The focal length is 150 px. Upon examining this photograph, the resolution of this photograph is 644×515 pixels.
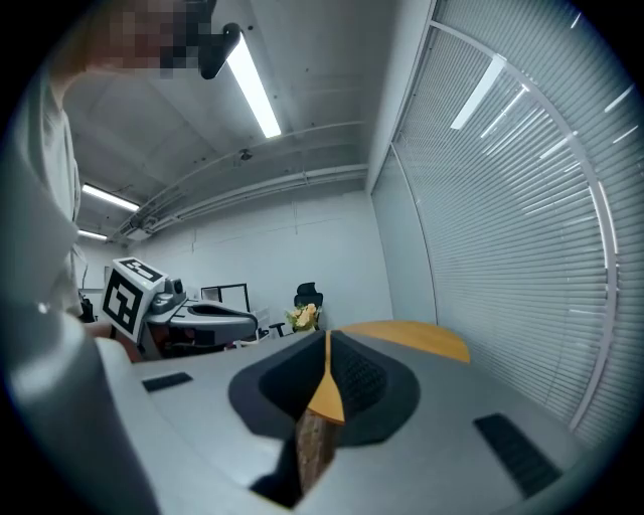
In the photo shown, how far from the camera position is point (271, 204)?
280.5 centimetres

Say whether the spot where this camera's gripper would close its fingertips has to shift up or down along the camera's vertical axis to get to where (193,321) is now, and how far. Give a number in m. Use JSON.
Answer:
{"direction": "down", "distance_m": 0.020}

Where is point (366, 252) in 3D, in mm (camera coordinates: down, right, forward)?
(-46, 644, 2439)

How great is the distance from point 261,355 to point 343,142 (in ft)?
9.616

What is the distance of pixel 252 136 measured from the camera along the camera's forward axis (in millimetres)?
2145

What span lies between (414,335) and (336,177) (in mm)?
2352

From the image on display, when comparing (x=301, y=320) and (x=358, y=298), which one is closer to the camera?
(x=301, y=320)

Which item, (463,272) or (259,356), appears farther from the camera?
(463,272)

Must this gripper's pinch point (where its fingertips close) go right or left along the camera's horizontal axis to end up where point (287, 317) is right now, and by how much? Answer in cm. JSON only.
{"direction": "left", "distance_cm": 20.8}

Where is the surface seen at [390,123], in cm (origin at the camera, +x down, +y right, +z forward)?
(-127.5, 60.9, 111.8)

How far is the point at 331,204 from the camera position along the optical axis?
8.777 ft

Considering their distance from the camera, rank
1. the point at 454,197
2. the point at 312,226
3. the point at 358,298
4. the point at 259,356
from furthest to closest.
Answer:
1. the point at 312,226
2. the point at 358,298
3. the point at 454,197
4. the point at 259,356

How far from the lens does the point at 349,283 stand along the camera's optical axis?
7.891 feet

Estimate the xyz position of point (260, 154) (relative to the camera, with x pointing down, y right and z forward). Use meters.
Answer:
(-1.824, -1.210, 2.301)

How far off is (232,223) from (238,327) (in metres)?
3.341

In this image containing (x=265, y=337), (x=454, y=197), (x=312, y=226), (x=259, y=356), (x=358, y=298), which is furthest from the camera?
(x=312, y=226)

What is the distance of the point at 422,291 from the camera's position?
124.3cm

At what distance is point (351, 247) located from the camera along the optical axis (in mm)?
2495

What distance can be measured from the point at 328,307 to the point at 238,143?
133.07 inches

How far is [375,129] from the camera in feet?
4.876

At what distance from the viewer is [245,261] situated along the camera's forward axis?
104.74 inches

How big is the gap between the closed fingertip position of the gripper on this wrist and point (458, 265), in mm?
1057

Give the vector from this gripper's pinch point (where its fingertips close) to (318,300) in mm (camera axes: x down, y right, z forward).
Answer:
(557, -116, 1922)

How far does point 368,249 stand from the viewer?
96.16 inches

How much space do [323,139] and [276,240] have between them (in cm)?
199.3

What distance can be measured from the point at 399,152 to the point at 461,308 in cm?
138.9

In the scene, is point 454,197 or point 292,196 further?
point 292,196
